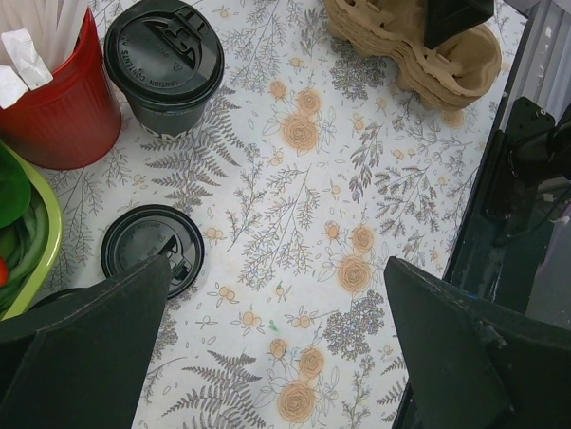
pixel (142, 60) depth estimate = 273 mm
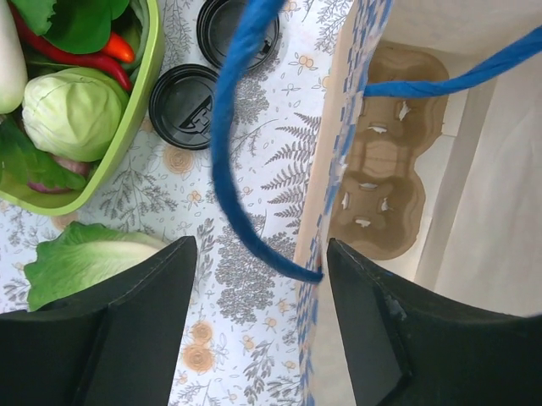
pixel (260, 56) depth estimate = 375 mm
